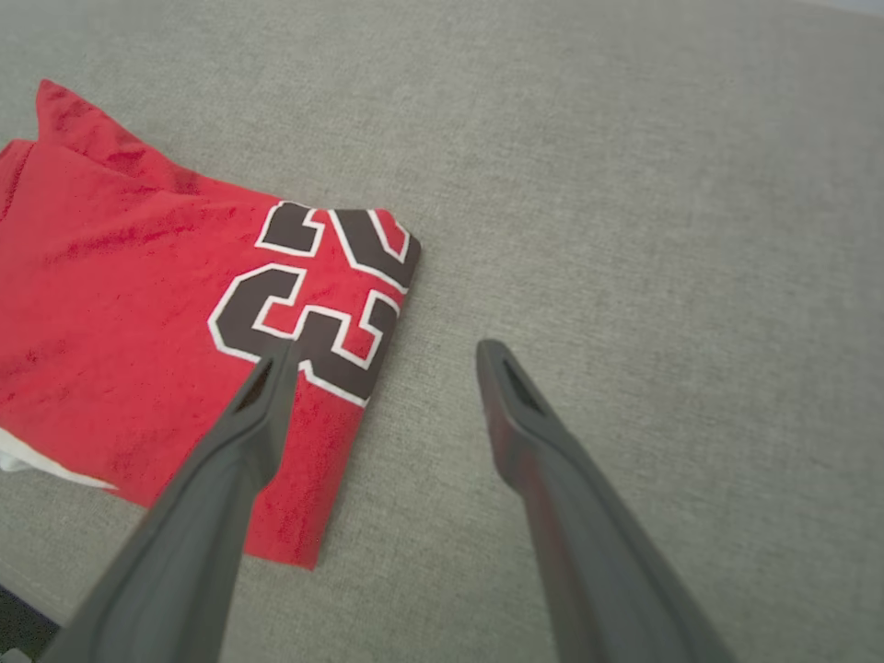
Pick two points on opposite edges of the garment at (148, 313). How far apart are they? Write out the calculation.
True size ≈ 15.5 cm
Opposite edges: (83, 483), (202, 176)
Apparent size = √((202 − 83)² + (483 − 176)²) = 329 px
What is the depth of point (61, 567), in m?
0.19
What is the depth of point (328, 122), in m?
0.26
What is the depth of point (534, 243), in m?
0.21
